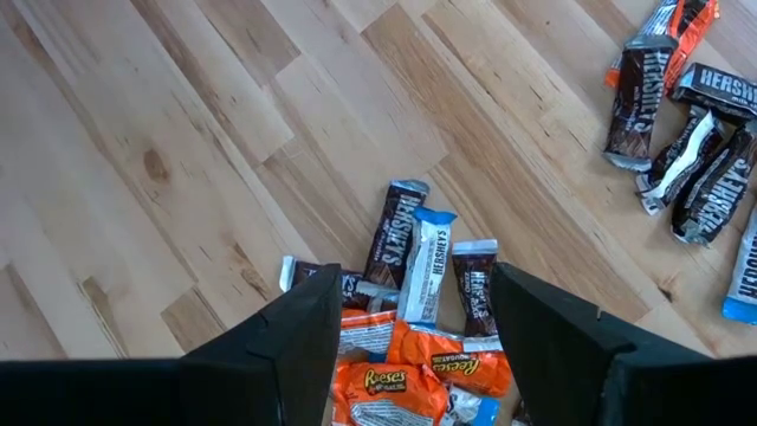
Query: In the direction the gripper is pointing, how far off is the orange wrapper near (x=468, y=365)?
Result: 4.3in
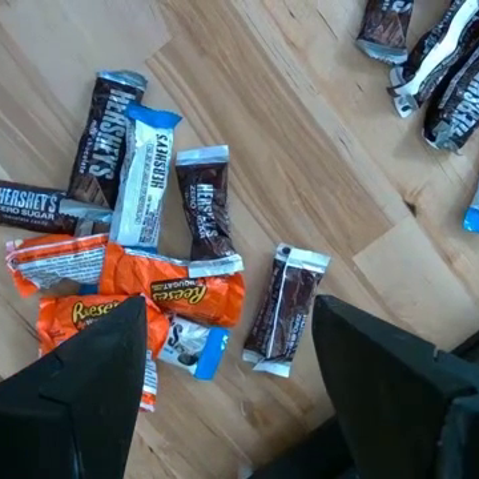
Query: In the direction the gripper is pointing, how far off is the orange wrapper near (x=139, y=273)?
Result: 5.0in
